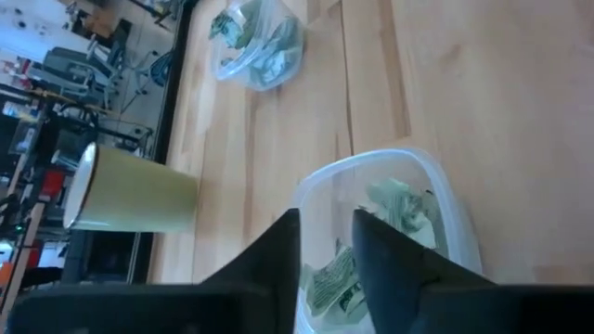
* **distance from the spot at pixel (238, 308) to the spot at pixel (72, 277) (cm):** 285.1
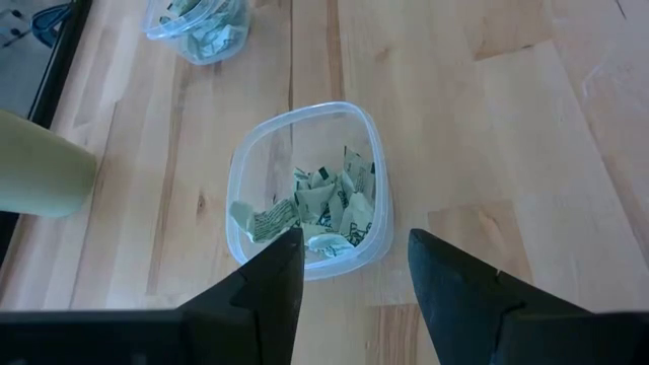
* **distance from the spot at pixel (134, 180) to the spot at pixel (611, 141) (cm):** 35.9
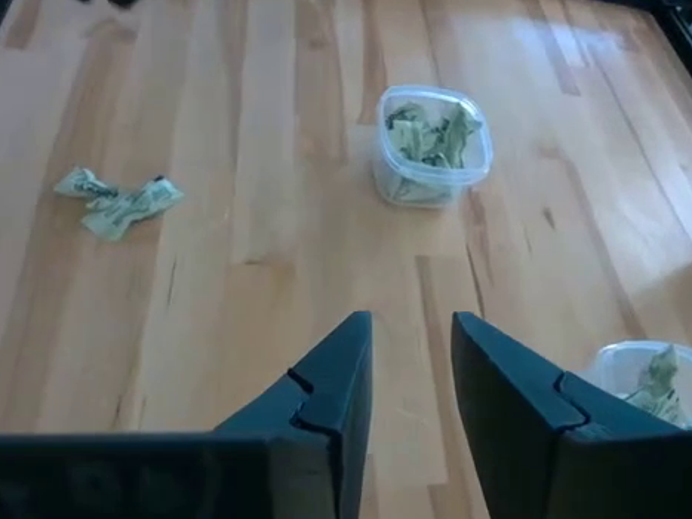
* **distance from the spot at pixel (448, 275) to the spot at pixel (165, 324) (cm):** 19.5
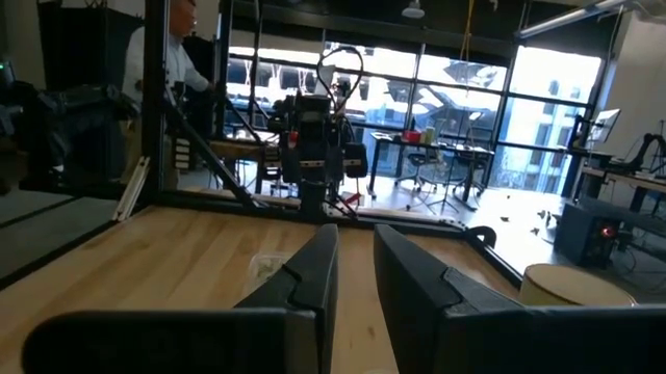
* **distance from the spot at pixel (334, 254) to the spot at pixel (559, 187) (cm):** 555.4
